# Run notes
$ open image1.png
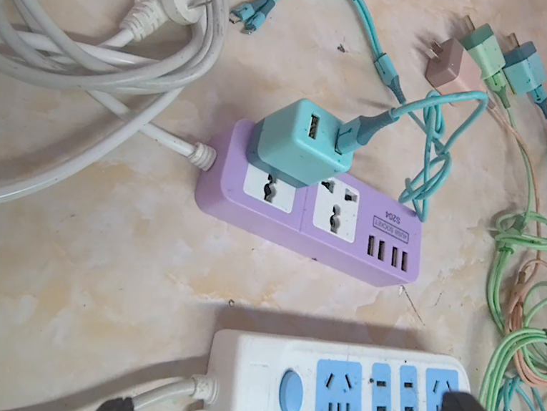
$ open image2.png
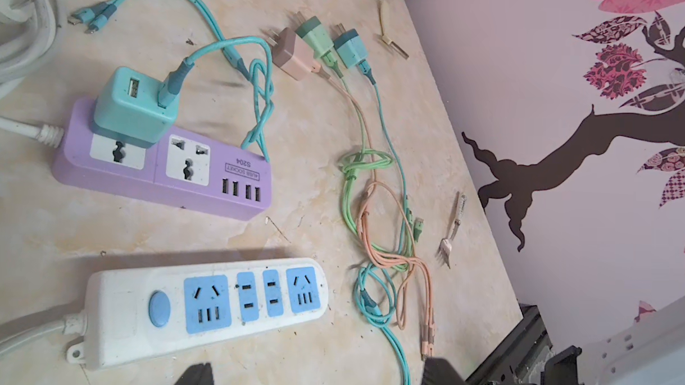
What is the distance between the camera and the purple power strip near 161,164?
roughly 273 mm

